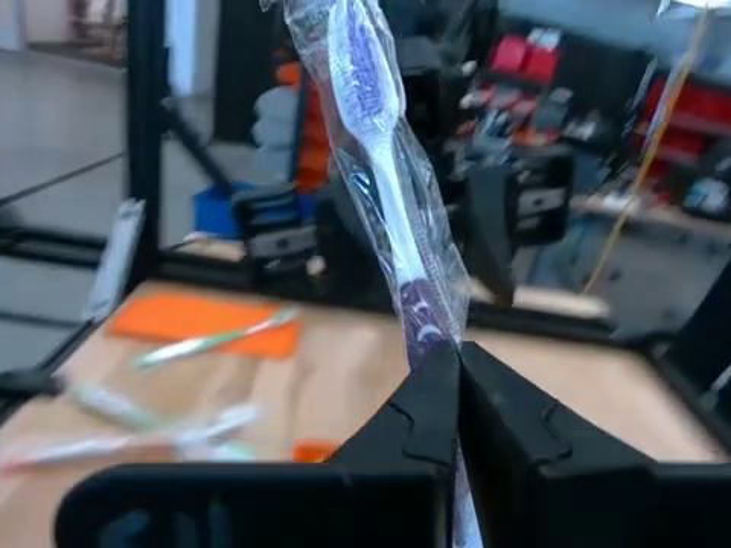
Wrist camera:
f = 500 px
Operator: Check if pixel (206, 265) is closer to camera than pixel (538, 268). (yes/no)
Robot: yes
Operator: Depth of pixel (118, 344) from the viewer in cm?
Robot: The camera is 54.2 cm from pixel (118, 344).
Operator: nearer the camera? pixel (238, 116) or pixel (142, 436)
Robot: Pixel (142, 436) is in front.
